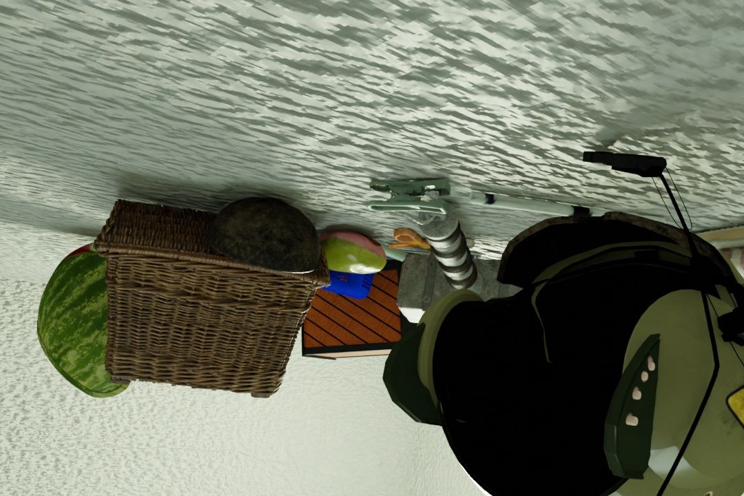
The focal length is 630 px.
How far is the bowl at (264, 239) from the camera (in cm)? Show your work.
Edge pixels: (209, 229), (321, 253)
Real span across the view ≈ 12.1 cm
Apparent span = √((321 - 209)² + (253 - 229)²) = 115 px
Distance = focal length × real span / apparent span = 630 × 12.1 / 115 = 66.3 cm
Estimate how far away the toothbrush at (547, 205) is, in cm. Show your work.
Edge pixels: (466, 196), (608, 210)
Real span across the view ≈ 13.0 cm
Apparent span = √((608 - 466)² + (210 - 196)²) = 143 px
Distance = focal length × real span / apparent span = 630 × 13.0 / 143 = 57.3 cm
